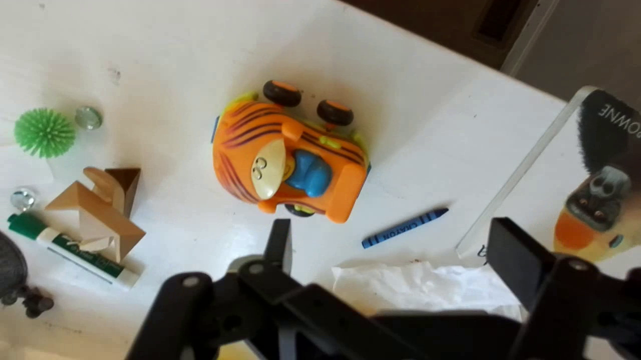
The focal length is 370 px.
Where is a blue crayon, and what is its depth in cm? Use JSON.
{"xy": [405, 228], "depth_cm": 33.7}
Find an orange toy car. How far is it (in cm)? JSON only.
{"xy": [290, 160], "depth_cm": 26.1}
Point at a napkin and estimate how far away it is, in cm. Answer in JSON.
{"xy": [420, 287], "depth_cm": 36.2}
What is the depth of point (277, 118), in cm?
25.3
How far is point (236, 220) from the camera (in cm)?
34.0
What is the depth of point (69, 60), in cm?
28.0
